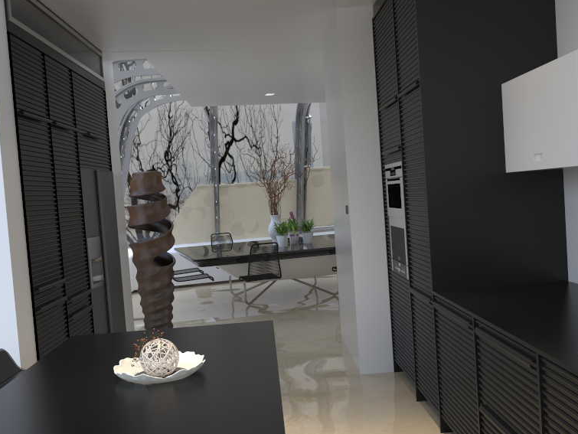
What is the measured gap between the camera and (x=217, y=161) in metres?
11.6

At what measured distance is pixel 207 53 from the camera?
6657 millimetres

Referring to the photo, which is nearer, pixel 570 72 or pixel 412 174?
pixel 570 72

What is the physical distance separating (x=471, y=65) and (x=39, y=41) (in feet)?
9.16

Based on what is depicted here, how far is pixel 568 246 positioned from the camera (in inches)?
157

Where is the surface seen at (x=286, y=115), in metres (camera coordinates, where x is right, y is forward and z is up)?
(-0.04, 11.96, 1.79)

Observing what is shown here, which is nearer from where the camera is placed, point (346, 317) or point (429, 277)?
point (429, 277)

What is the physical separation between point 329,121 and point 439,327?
3.11 metres

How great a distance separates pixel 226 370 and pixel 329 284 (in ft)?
27.5

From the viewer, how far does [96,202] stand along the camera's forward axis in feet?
18.5

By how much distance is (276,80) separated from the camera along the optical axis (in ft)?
27.9

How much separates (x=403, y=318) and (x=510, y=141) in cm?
165

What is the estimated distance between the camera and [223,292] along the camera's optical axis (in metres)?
10.7

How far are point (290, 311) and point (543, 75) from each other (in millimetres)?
5629

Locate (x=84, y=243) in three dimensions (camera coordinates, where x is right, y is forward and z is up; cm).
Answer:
(-157, 523, -20)

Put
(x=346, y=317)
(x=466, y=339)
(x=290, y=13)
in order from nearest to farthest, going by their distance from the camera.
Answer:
(x=466, y=339), (x=290, y=13), (x=346, y=317)

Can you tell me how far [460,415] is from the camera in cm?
361

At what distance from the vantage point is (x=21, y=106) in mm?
4141

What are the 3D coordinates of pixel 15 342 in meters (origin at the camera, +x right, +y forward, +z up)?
(-1.54, 3.82, -0.71)

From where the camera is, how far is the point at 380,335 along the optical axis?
542 cm

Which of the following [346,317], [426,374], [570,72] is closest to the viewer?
[570,72]

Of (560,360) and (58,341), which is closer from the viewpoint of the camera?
(560,360)

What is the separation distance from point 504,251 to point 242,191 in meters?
8.42
